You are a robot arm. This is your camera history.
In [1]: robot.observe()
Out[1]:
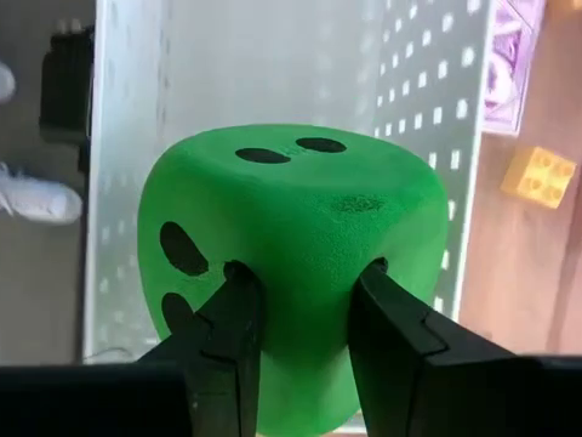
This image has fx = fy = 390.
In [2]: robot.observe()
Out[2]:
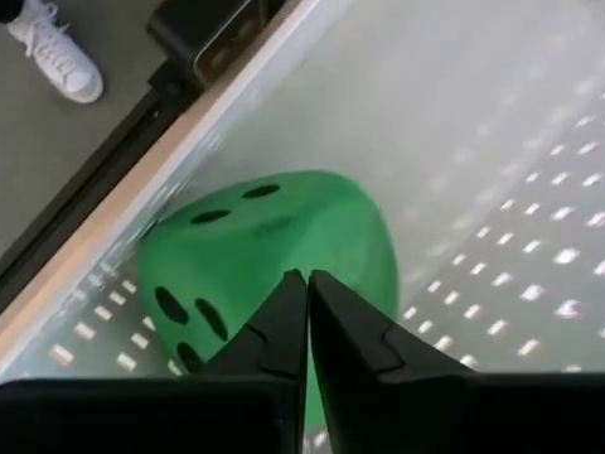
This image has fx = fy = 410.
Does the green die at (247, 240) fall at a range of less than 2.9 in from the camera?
nope
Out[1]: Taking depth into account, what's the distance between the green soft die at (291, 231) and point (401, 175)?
about 1.6 in
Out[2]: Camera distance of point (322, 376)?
about 3.6 in
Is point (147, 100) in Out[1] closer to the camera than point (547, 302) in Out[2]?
nope
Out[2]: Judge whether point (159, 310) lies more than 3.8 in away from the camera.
yep
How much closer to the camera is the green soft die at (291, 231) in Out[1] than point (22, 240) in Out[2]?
4.9 in
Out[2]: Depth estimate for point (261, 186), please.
about 6.3 in
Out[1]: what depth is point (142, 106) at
about 7.3 in
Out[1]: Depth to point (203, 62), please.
about 9.4 in
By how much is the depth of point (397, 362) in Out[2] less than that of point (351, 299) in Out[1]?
1.1 in
